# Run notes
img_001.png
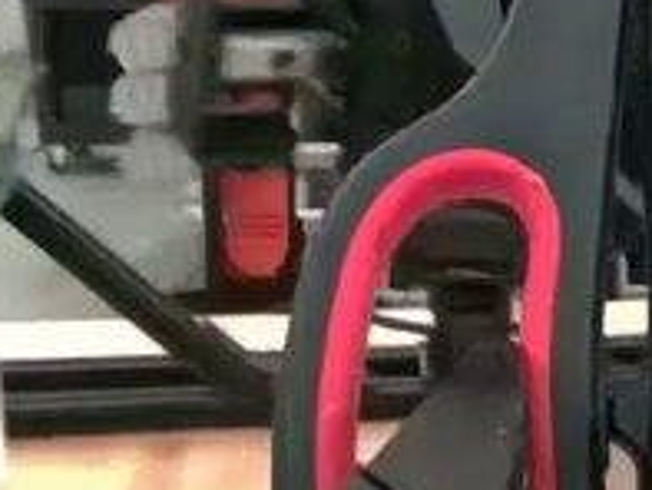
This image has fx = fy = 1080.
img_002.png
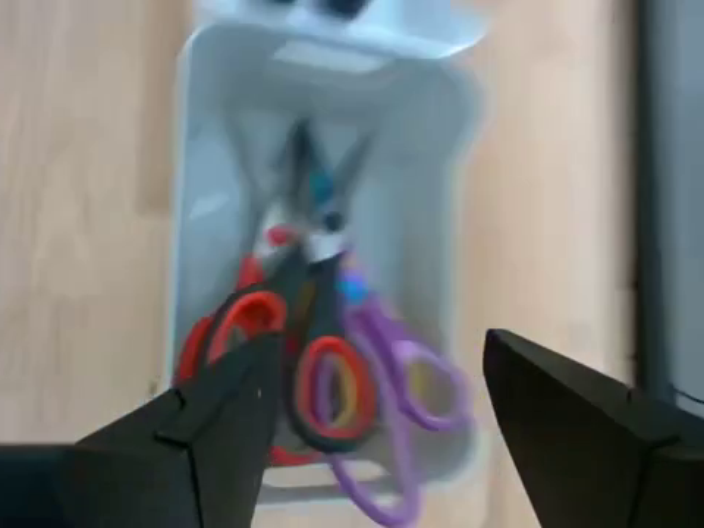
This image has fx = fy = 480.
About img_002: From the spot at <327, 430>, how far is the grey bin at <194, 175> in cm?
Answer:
Roughly 15.2cm
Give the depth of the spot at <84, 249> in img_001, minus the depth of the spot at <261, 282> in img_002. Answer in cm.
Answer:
44.5cm
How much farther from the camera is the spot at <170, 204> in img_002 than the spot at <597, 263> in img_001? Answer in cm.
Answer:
15.3cm
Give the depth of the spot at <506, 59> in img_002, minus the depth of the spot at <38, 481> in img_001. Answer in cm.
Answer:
-29.3cm
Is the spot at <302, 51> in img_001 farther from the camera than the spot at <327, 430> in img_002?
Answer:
Yes
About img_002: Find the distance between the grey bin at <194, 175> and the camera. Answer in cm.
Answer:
Roughly 25.2cm
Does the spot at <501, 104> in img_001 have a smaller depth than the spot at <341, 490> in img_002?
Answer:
Yes
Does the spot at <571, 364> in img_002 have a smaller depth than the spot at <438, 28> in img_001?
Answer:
Yes
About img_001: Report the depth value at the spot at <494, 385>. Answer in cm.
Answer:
Roughly 9.2cm
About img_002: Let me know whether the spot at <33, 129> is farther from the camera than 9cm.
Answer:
Yes
